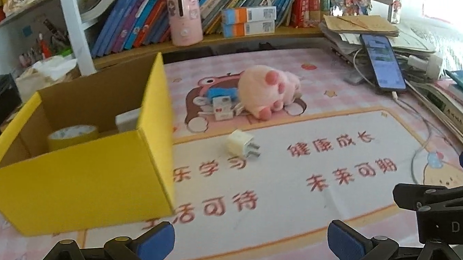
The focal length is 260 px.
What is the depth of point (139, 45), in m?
0.644
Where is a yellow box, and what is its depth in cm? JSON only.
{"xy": [80, 179], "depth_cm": 20.3}
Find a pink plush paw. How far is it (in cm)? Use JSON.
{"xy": [271, 77], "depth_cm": 35.7}
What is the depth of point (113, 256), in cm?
7.7
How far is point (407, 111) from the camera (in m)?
0.416
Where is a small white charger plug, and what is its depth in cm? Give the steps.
Pixel: (240, 145)
Opposite edges: (224, 140), (259, 148)
Apparent span = √((259 − 224)² + (148 − 140)²) = 36 px
True span ≈ 4.6 cm
Depth = focal length × true span / apparent span = 260 × 4.6 / 36 = 33.2 cm
